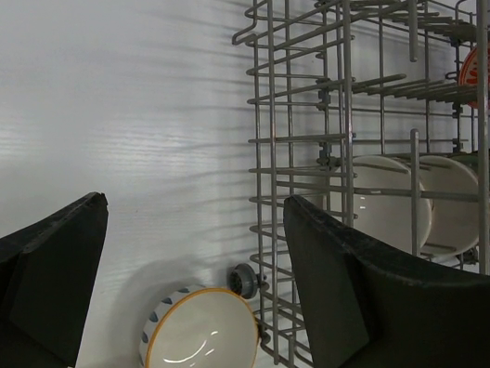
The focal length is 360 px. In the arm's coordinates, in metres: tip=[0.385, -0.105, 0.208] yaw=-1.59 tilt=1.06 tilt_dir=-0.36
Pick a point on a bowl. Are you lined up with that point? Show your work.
Bowl: at (200, 331)
Going straight down, the gripper lands at: (91, 194)
Gap right in the picture ~ 0.100 m
Gap up in the picture ~ -0.132 m
Picture right, in the arm's axes = (cos(yaw), sin(yaw)) = (cos(-1.59), sin(-1.59)) = (-0.019, -1.000)
Picture up, in the arm's axes = (-sin(yaw), cos(yaw)) = (1.000, -0.019)
Move = gap right * picture right + gap up * picture up = 0.100 * (-0.019, -1.000) + (-0.132) * (1.000, -0.019) = (-0.134, -0.097) m
Goal = tip + move = (0.385, -0.105) + (-0.134, -0.097) = (0.251, -0.202) m
Distance to move = sqrt((-0.134)**2 + (-0.097)**2) = 0.165 m
Lined up (within 0.02 m)? 0.165 >= 0.02, so no
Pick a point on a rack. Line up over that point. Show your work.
Rack: at (305, 10)
Going straight down, the gripper lands at: (91, 194)
Gap right in the picture ~ 0.246 m
Gap up in the picture ~ 0.218 m
Picture right, in the arm's axes = (cos(yaw), sin(yaw)) = (cos(-1.59), sin(-1.59)) = (-0.019, -1.000)
Picture up, in the arm's axes = (-sin(yaw), cos(yaw)) = (1.000, -0.019)
Move = gap right * picture right + gap up * picture up = 0.246 * (-0.019, -1.000) + 0.218 * (1.000, -0.019) = (0.213, -0.250) m
Goal = tip + move = (0.385, -0.105) + (0.213, -0.250) = (0.598, -0.355) m
Distance to move = sqrt(0.213**2 + (-0.250)**2) = 0.328 m
Lined up before moving (within 0.02 m)? 0.328 >= 0.02, so no
